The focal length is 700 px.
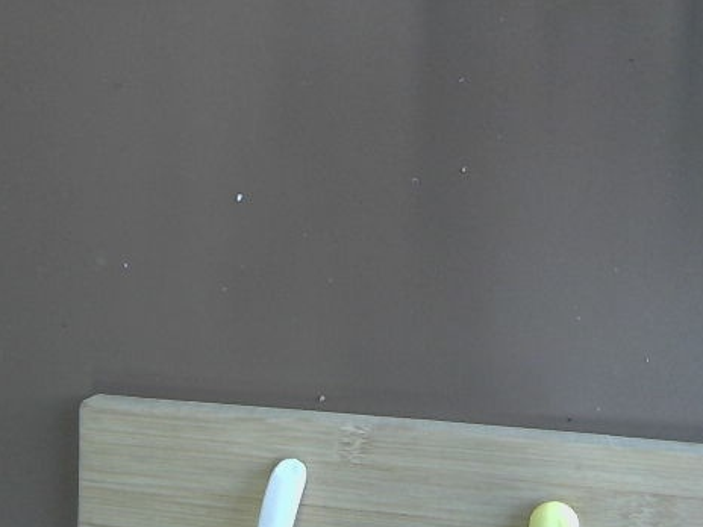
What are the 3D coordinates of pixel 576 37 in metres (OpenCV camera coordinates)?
(0.105, -0.106, 0.320)

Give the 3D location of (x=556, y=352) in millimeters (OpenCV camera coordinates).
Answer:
(98, 42, 333)

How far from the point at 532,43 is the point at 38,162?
264mm

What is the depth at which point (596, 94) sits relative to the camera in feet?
1.05

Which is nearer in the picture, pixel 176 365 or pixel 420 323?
pixel 420 323

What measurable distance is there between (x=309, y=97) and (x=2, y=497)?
0.913ft

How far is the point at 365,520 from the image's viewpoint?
1.114 ft

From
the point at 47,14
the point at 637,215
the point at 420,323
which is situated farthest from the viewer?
the point at 47,14

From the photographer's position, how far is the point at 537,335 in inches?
13.15

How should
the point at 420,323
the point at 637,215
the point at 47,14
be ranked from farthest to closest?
1. the point at 47,14
2. the point at 420,323
3. the point at 637,215

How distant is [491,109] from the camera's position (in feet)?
1.08

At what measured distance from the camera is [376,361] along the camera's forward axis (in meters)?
0.35

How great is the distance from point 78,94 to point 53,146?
0.03m

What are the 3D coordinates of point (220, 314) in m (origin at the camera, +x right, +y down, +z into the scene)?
(-0.068, 0.026, 0.366)

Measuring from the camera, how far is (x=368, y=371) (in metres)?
0.35

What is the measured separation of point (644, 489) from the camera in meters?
0.31

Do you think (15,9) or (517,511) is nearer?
(517,511)

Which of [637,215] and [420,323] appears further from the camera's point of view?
[420,323]

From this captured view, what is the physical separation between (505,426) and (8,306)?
0.27 metres

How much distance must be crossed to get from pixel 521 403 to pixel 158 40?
25.9 centimetres

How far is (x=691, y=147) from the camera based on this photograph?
0.31 meters

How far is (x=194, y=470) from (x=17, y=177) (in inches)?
7.21

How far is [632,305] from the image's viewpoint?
0.32m
